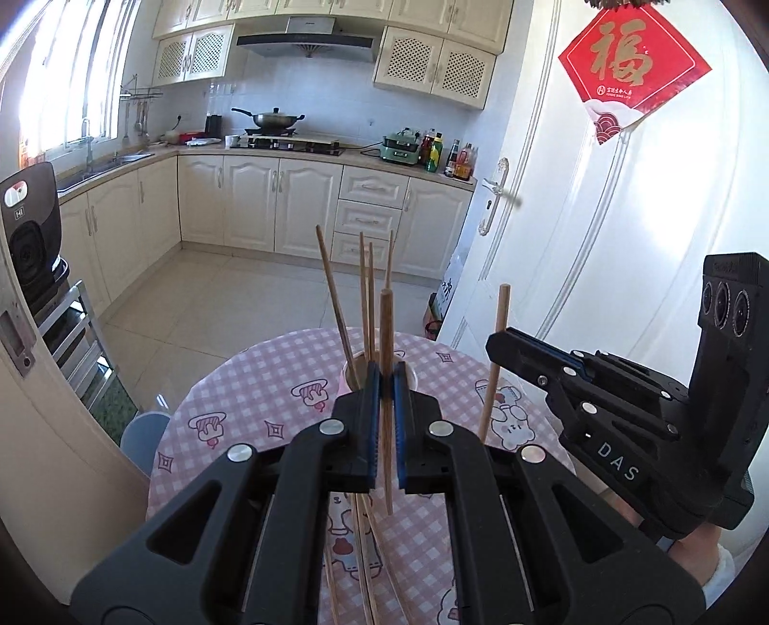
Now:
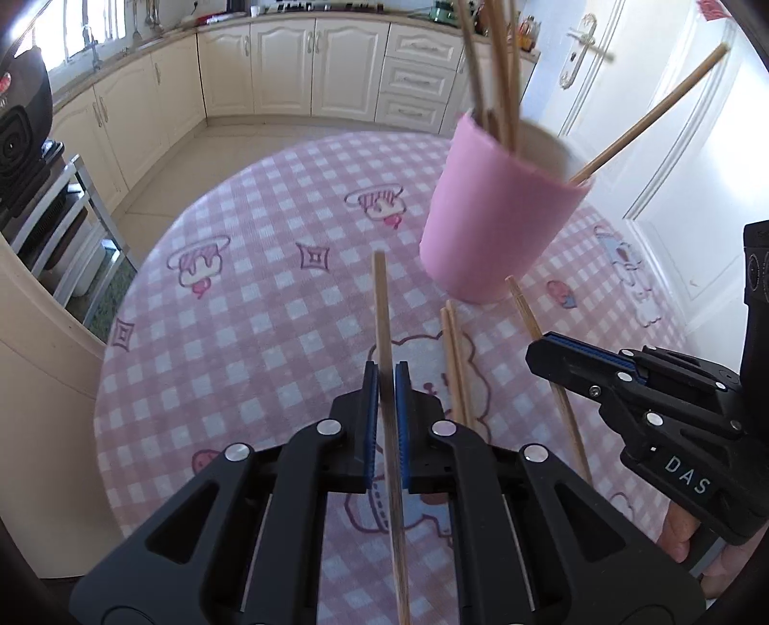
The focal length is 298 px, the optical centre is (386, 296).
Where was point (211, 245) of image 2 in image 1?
[214, 417]
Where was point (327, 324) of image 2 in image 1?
hidden
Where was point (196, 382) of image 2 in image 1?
hidden
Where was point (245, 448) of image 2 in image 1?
on the gripper
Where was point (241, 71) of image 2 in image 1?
[214, 201]
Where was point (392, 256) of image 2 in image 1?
hidden
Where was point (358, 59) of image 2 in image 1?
[316, 201]
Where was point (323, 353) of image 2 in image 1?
hidden
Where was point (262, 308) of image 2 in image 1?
hidden
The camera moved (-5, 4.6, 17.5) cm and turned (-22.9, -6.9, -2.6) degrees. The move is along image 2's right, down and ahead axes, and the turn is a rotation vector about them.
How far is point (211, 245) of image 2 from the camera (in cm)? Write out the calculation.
In image 1: (214, 417)
Lens distortion: too large to triangulate
Depth ≈ 19.5 cm
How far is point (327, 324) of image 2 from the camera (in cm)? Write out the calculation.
In image 1: hidden, so can't triangulate
Depth ≈ 17.7 cm
